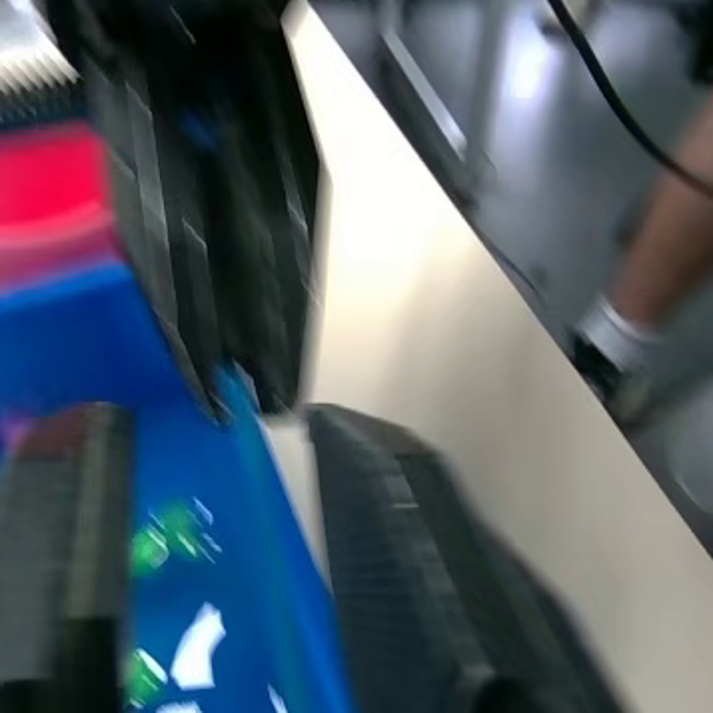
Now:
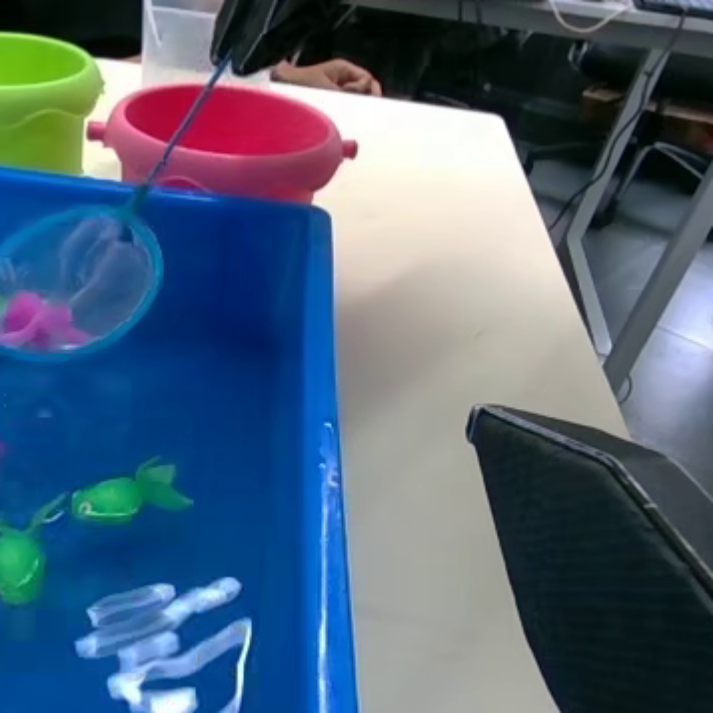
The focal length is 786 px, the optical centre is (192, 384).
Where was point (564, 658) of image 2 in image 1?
on the gripper
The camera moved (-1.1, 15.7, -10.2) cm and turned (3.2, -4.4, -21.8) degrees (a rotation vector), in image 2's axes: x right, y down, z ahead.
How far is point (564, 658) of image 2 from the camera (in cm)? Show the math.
In image 1: it moves with the camera, so can't triangulate
Depth ≈ 7.5 cm
